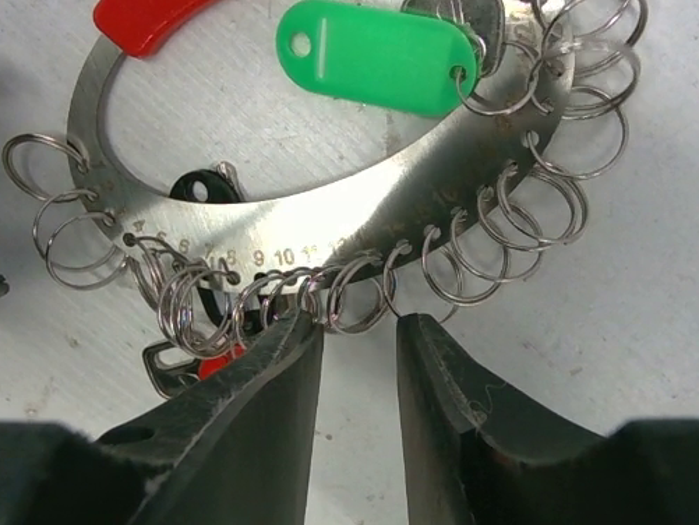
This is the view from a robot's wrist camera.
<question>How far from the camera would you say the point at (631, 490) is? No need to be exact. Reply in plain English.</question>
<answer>Roughly 32 millimeters.</answer>
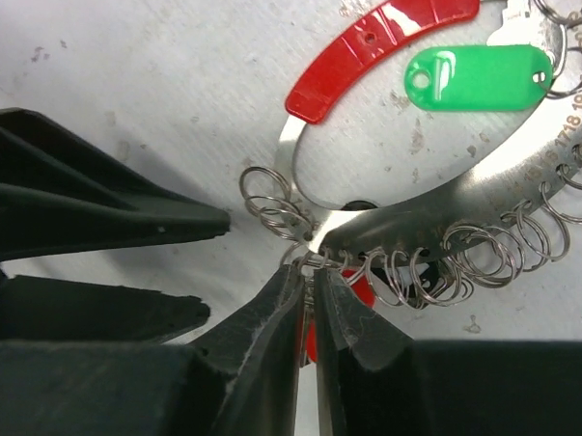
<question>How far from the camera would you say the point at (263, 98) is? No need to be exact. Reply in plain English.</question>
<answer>Roughly 174 millimeters.</answer>
